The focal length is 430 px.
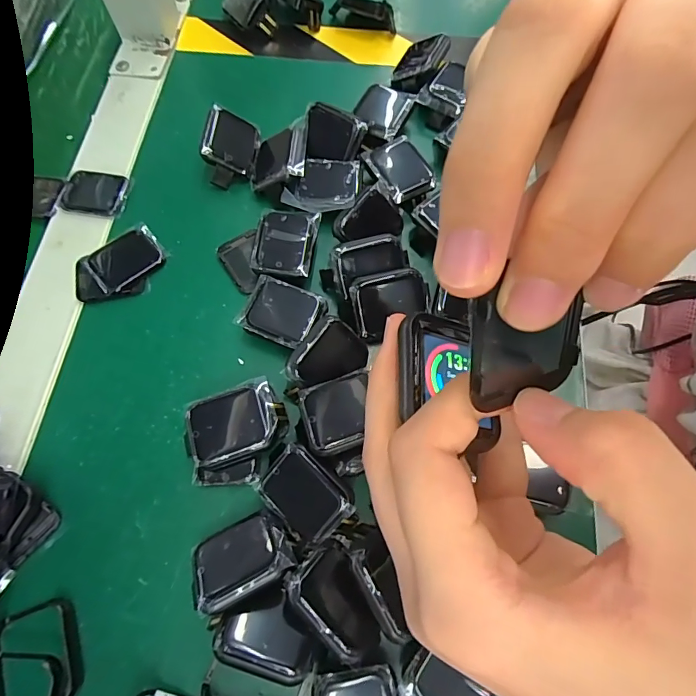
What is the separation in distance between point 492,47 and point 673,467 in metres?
0.086

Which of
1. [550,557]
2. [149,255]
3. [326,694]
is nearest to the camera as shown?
[550,557]

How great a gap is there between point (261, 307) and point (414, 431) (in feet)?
0.499

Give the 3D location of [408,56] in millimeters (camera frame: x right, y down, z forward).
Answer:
(44, -214, 314)

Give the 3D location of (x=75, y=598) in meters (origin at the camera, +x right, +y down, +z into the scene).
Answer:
(-0.131, 0.120, 0.207)

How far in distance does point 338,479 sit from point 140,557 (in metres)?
0.107

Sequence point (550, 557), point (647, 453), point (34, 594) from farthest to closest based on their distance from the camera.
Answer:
1. point (34, 594)
2. point (550, 557)
3. point (647, 453)

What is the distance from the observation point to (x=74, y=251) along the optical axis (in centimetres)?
27.0

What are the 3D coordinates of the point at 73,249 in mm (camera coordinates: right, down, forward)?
(-173, -62, 270)

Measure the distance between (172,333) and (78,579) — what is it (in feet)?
0.437

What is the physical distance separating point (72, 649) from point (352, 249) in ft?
0.785

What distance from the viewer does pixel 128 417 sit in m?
0.237

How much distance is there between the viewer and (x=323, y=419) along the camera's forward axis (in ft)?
0.689

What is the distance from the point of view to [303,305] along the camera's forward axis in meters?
0.243

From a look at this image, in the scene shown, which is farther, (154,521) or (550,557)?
(154,521)

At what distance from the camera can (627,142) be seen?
0.238 ft

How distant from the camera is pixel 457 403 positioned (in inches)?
4.44

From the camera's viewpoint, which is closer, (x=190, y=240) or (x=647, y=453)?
(x=647, y=453)

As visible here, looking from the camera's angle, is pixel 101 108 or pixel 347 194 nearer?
pixel 347 194

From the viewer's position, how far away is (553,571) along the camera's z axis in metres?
0.125

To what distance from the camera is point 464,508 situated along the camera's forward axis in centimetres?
10.1

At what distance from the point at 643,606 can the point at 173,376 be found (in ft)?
0.753

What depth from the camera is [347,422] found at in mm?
209
